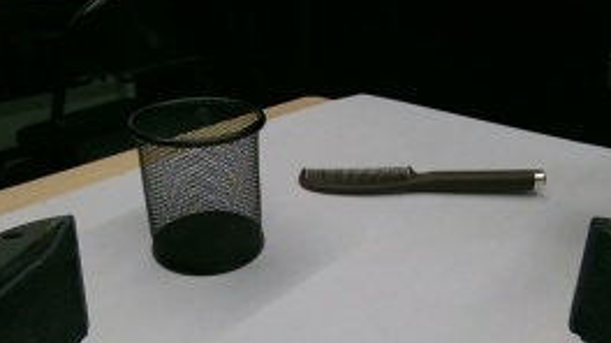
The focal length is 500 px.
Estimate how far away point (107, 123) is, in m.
1.26
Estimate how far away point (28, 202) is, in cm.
48.0
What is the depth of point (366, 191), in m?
0.45
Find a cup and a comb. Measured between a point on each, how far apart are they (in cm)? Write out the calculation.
Cup: at (200, 228), depth ≈ 32.8 cm
Comb: at (383, 181), depth ≈ 45.1 cm
Difference across the image ≈ 14.7 cm
Depth difference = 45.1 - 32.8 = 12.3 cm
Distance = sqrt(difference across the image^2 + depth difference^2) = sqrt(14.7^2 + 12.3^2) = 19.2 cm
